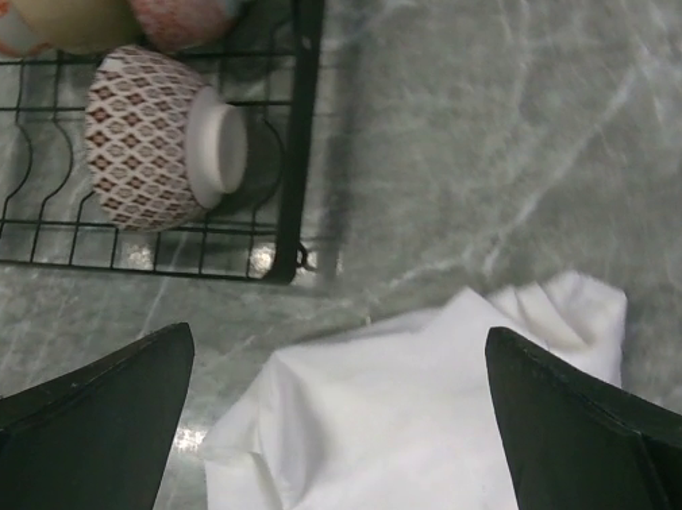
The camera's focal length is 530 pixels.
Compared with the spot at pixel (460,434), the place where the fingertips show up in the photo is higher.
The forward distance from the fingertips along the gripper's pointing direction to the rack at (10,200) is 24.4 centimetres.
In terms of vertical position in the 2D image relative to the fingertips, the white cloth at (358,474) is further down.
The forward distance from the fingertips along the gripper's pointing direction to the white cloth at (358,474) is 4.0 centimetres.
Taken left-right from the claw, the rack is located 28.5 centimetres to the left.
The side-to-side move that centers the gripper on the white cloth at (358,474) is 0.7 centimetres to the right.
